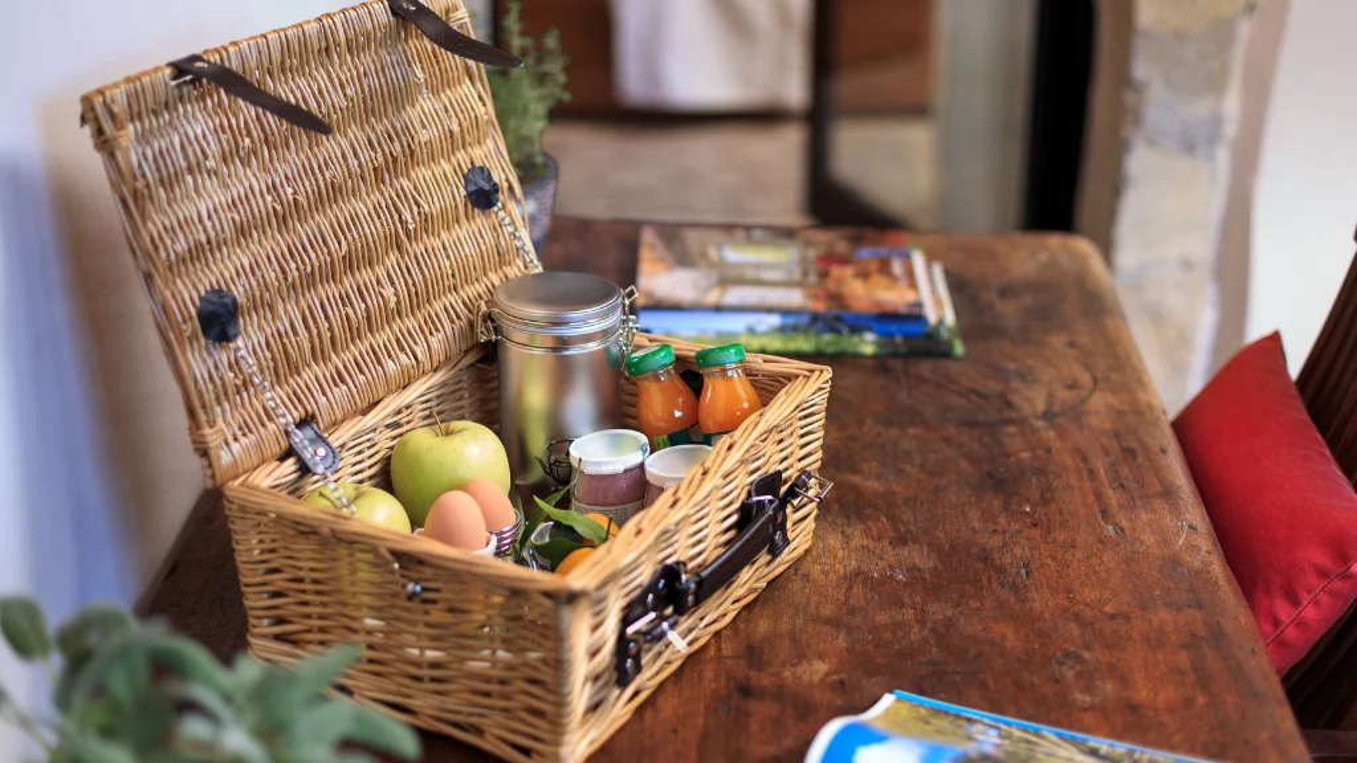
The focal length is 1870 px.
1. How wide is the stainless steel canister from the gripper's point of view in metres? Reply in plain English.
About 0.10 m.
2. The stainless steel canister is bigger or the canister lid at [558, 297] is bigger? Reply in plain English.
Going with the stainless steel canister.
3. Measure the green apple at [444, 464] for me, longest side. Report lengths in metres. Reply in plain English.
Estimated 0.08 m.
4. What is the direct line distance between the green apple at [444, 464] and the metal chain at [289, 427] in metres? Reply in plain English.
Roughly 0.10 m in a straight line.
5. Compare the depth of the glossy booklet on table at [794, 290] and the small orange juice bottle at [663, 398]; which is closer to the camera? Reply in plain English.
The small orange juice bottle.
